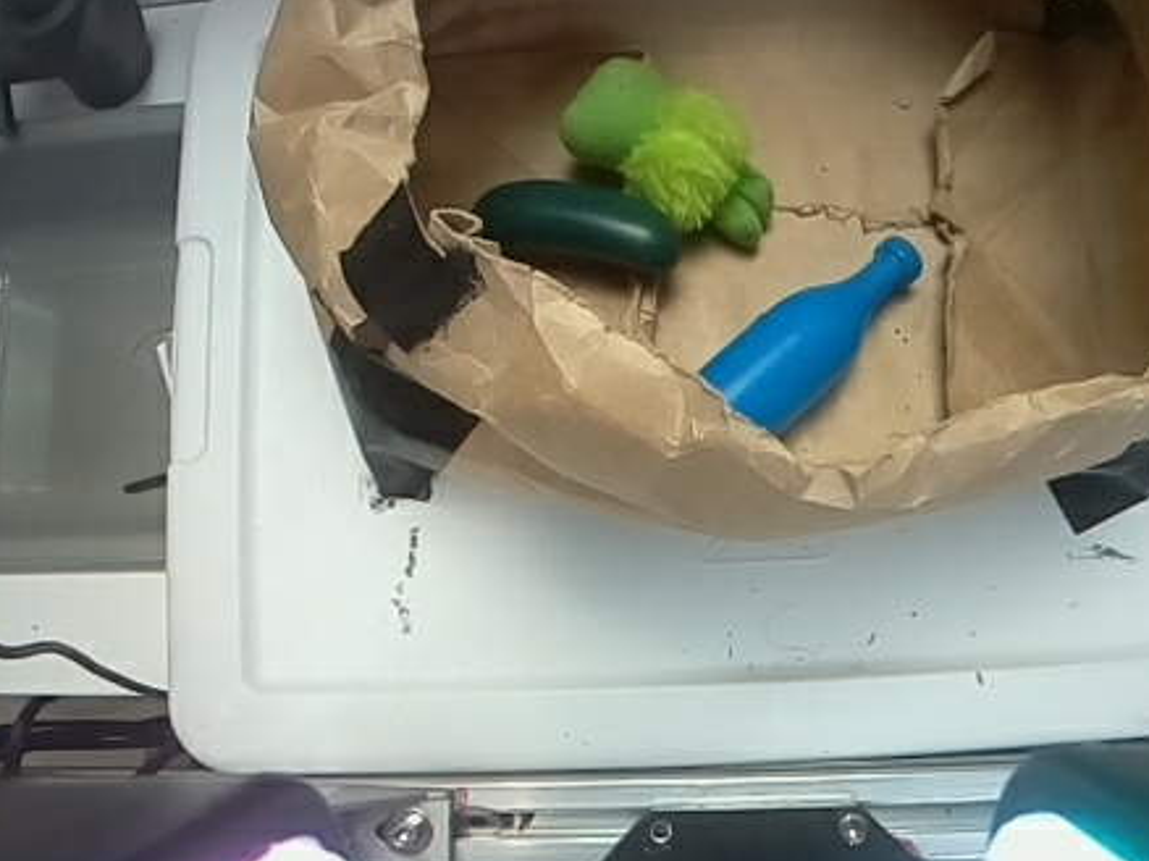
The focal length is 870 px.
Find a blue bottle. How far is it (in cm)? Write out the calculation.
Pixel: (804, 339)
Edges: (793, 296), (852, 363)
Size in the image = √((852 − 793)² + (363 − 296)²) = 89 px
True size ≈ 2.9 cm
Depth = focal length × true size / size in the image = 870 × 2.9 / 89 = 28.3 cm
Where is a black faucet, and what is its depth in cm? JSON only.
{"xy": [1, 43], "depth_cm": 29.2}
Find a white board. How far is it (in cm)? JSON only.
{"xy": [759, 623], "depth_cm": 28.4}
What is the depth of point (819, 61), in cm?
30.5
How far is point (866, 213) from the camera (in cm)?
30.0
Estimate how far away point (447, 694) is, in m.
0.285
